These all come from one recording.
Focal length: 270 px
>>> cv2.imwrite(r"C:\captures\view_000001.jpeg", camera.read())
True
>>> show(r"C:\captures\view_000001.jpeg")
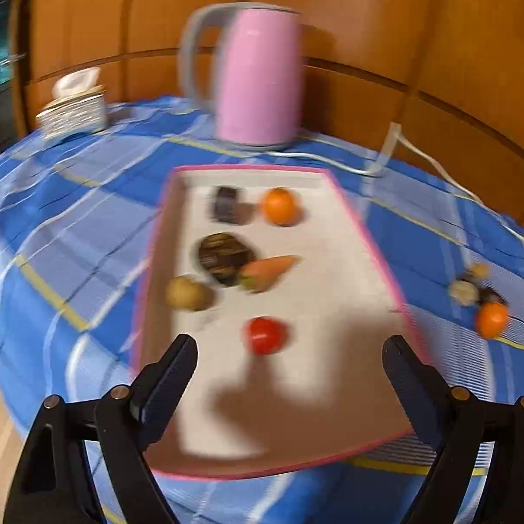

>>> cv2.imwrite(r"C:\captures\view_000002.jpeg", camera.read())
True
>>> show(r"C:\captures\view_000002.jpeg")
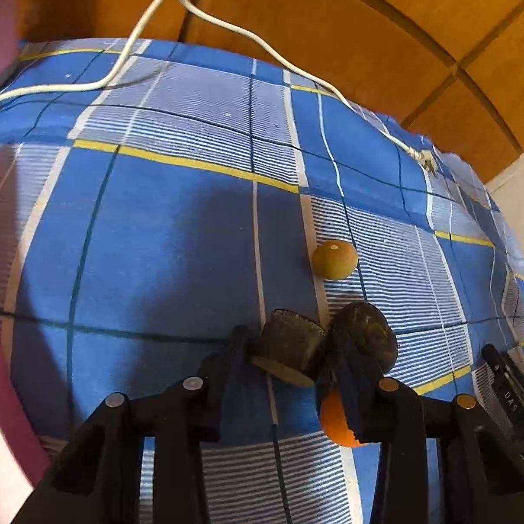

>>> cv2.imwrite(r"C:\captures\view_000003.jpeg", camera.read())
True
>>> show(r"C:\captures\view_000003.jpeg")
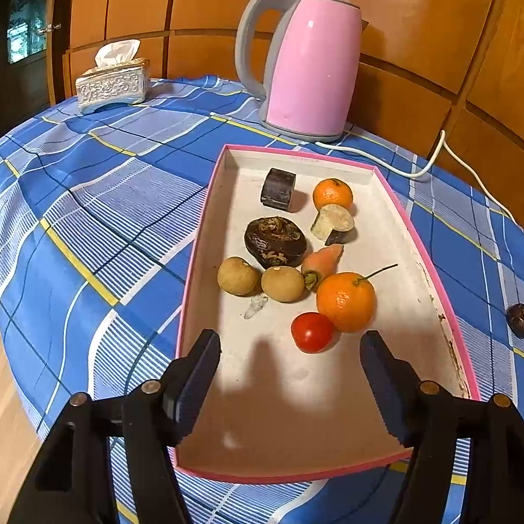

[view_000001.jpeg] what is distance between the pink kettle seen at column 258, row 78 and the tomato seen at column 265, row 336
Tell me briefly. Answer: That's roughly 34.0 centimetres.
